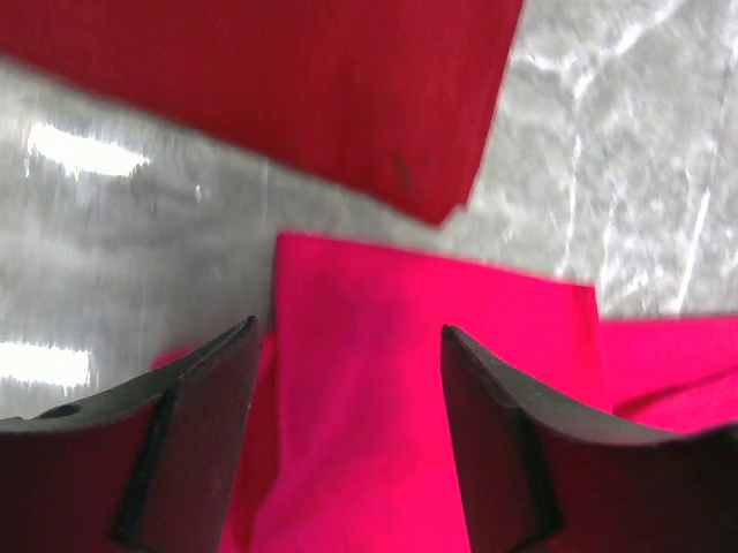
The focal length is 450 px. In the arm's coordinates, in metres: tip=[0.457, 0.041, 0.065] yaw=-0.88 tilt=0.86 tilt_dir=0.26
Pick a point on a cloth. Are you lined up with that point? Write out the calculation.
Cloth: at (370, 97)
Where the gripper would land if it went straight down: (311, 311)
Error right in the image ≈ 0.016 m
Error up in the image ≈ 0.083 m
Image right, in the arm's axes = (cos(yaw), sin(yaw)) = (cos(-0.88), sin(-0.88)) = (0.637, -0.771)
Image up, in the arm's axes = (-sin(yaw), cos(yaw)) = (0.771, 0.637)
Move = error right · image right + error up · image up = 0.016 · (0.637, -0.771) + 0.083 · (0.771, 0.637) = (0.074, 0.041) m
New position = tip + move = (0.457, 0.041) + (0.074, 0.041) = (0.531, 0.082) m
Length of the move = √(0.074² + 0.041²) = 0.085 m
Lined up (within 0.02 m)? 0.085 ≥ 0.02, so no
